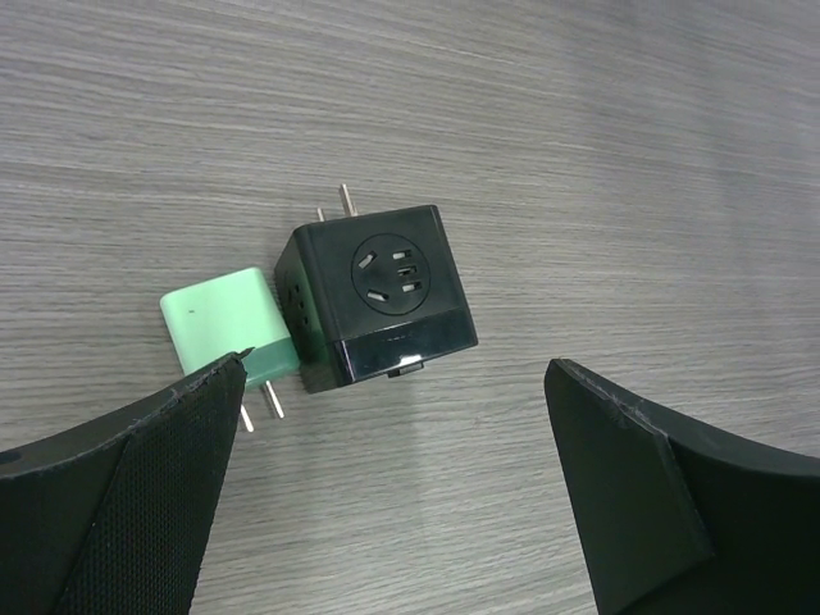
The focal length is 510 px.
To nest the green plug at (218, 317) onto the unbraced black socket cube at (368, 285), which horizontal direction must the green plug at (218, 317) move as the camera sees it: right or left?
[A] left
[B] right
B
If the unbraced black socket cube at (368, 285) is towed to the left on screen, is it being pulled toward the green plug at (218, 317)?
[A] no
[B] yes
B
